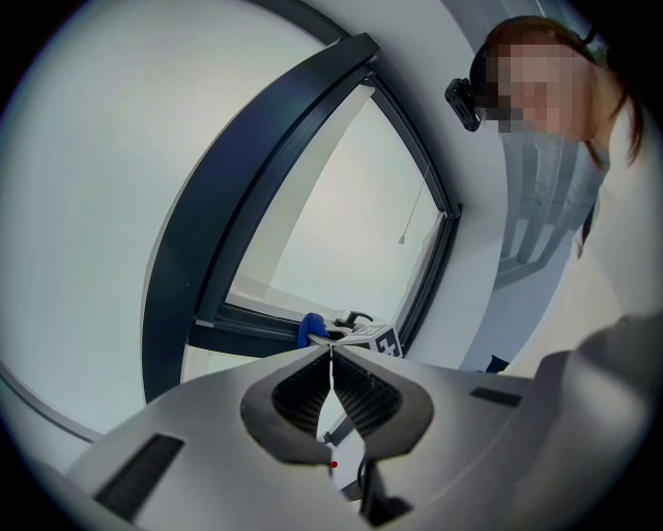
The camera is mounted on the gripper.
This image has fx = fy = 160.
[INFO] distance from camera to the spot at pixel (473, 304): 561mm
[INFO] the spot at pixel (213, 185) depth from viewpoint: 169mm
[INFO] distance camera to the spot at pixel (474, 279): 591mm
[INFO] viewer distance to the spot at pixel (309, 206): 368mm
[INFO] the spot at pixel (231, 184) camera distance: 183mm
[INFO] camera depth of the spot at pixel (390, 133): 448mm
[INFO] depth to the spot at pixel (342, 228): 438mm
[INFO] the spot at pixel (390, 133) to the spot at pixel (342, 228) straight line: 423mm
